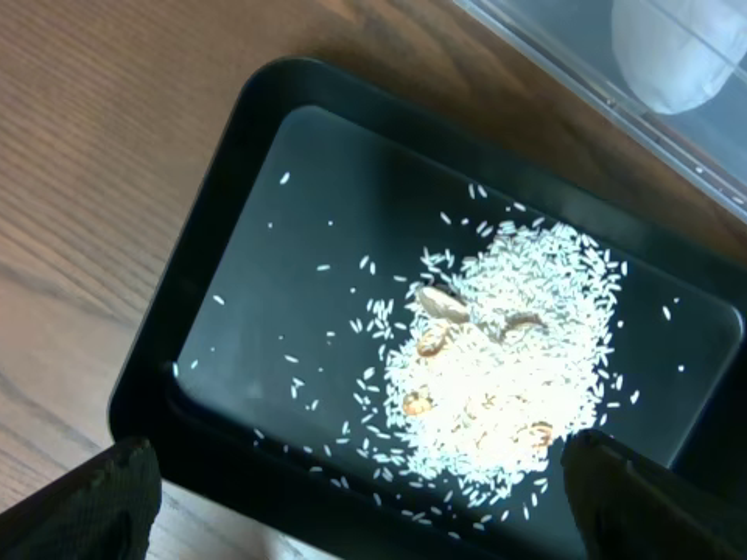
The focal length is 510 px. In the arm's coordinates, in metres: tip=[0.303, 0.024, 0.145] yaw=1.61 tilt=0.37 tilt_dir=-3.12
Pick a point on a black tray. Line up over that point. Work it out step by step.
Black tray: at (378, 165)
Spot straight below the gripper: (353, 322)
Error right in the image ~ 0.012 m
Error up in the image ~ 0.076 m
Image right, in the arm's axes = (cos(yaw), sin(yaw)) = (cos(1.61), sin(1.61)) = (-0.039, 0.999)
Image up, in the arm's axes = (-sin(yaw), cos(yaw)) = (-0.999, -0.039)
Move = error right * image right + error up * image up = 0.012 * (-0.039, 0.999) + 0.076 * (-0.999, -0.039) = (-0.076, 0.009) m
New position = tip + move = (0.303, 0.024) + (-0.076, 0.009) = (0.227, 0.033) m
Length of the move = sqrt((-0.076)**2 + 0.009**2) = 0.077 m
Already lined up (within 0.02 m)? 0.077 >= 0.02, so no
